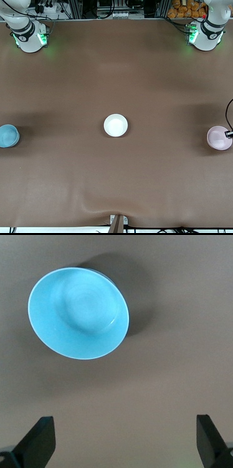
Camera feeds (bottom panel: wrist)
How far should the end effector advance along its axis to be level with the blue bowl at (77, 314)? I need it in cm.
18.2 centimeters.
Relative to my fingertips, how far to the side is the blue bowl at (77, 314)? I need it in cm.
7.7 centimeters left.
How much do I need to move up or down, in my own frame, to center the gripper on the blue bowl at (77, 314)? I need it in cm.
6.4 centimeters up.
